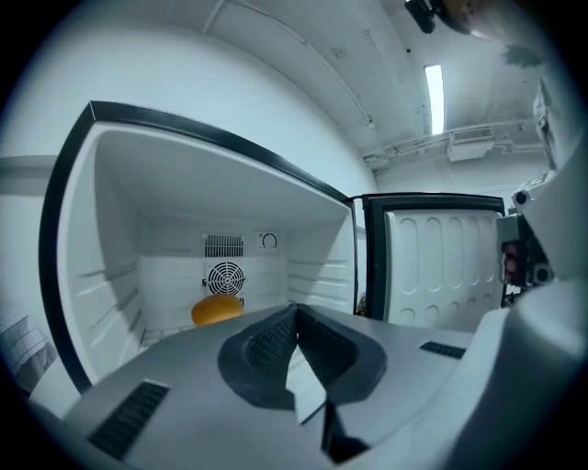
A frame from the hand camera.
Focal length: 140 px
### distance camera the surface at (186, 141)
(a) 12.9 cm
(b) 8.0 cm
(b) 8.0 cm

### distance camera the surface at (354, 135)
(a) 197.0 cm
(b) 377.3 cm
(a) 197.0 cm

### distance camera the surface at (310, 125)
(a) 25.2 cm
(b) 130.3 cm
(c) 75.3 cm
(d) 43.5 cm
(b) 130.3 cm

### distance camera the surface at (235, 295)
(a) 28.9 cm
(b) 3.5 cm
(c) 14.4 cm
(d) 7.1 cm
(a) 28.9 cm

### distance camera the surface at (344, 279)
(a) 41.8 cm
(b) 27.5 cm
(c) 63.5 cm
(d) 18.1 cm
(b) 27.5 cm

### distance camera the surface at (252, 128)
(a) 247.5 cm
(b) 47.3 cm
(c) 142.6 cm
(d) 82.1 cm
(d) 82.1 cm

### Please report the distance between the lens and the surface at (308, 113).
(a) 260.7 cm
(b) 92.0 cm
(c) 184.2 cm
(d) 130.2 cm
(d) 130.2 cm

